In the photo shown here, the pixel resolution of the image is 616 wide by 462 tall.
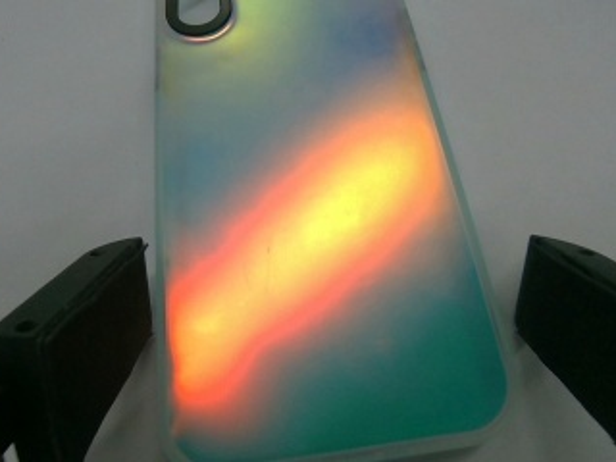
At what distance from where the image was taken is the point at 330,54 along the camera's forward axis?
4.96 inches

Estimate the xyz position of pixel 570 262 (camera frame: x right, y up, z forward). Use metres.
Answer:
(0.046, -0.006, 0.076)

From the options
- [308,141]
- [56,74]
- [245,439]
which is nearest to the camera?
[245,439]

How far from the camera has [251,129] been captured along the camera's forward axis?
0.105 meters

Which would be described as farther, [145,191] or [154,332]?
[145,191]

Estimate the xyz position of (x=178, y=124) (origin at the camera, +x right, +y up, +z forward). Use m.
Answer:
(-0.037, 0.030, 0.117)

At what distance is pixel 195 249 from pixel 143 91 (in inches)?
2.33

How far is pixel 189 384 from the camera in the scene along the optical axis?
83 mm

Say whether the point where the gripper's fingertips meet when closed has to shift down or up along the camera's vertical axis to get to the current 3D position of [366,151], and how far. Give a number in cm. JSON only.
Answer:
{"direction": "up", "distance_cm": 2.7}

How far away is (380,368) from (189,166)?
0.209ft

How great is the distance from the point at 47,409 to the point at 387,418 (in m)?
0.060

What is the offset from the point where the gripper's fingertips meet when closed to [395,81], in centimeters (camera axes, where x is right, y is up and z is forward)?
(2.2, 5.1, 0.9)

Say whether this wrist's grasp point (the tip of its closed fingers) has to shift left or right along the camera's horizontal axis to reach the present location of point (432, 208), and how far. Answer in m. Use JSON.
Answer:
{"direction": "right", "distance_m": 0.024}

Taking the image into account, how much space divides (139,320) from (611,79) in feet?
0.474

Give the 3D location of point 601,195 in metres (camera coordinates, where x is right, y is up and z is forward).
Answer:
(0.077, 0.009, 0.113)

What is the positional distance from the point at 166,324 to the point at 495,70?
117 mm

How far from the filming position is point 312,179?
9.9 centimetres

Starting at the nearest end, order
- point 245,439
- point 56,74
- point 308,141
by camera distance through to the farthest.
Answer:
1. point 245,439
2. point 308,141
3. point 56,74

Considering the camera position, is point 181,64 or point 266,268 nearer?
point 266,268

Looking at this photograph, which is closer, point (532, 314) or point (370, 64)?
point (532, 314)

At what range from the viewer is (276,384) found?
0.276 ft

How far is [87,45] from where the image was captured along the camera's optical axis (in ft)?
0.418

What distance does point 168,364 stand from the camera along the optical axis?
85mm

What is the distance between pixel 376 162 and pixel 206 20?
0.249 feet

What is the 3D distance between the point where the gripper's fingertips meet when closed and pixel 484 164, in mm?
51

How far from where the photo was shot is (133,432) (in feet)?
0.269

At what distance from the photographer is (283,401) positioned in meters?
0.083
